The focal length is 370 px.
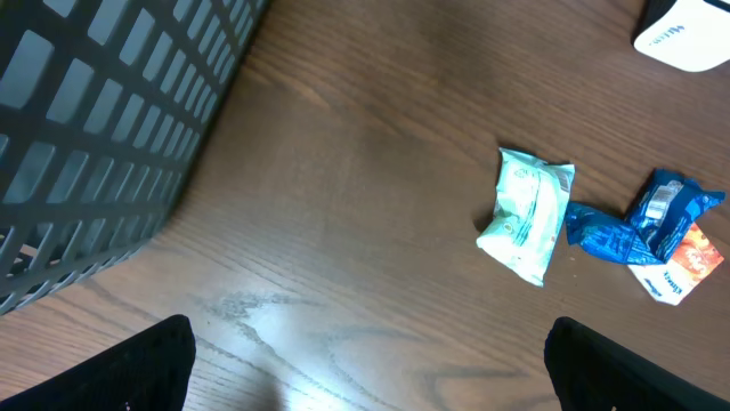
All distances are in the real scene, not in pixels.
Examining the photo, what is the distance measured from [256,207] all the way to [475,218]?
0.219m

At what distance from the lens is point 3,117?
12.8cm

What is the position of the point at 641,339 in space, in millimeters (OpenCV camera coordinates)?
(295, 143, 393)

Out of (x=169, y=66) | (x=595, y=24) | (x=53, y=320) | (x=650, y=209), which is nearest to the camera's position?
(x=169, y=66)

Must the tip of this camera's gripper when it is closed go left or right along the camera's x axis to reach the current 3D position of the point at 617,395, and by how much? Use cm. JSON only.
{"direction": "right", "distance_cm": 4.8}

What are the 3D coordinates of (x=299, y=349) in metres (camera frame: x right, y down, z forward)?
(-0.066, 0.140, 0.360)

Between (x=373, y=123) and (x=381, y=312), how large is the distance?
0.614 feet

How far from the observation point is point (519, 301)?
0.381m

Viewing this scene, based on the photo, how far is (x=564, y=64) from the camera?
0.390 meters

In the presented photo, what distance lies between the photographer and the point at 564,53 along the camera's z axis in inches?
15.38

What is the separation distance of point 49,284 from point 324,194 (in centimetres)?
21.8

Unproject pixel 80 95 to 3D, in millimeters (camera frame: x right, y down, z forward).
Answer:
(-125, -48, 160)

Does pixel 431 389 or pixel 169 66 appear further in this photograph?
pixel 431 389

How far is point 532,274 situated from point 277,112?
0.960ft

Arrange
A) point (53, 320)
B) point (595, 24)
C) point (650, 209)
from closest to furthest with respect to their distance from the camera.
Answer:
1. point (53, 320)
2. point (650, 209)
3. point (595, 24)

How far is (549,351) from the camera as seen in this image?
94 millimetres

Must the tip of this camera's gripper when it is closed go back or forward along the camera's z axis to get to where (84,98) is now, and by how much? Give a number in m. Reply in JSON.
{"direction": "forward", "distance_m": 0.068}

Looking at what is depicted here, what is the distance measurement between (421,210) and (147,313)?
280mm

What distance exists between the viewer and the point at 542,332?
1.256ft

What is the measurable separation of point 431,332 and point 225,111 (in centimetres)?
29.8

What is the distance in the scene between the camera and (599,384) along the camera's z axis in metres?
0.074

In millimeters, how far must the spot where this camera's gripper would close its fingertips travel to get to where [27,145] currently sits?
152

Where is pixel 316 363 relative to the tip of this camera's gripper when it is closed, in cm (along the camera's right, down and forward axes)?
(-4.8, 12.0, 26.6)

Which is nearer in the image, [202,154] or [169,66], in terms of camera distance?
[169,66]

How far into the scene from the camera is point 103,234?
0.234 metres

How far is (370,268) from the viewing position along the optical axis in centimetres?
36.7

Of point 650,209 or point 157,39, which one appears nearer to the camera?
point 157,39
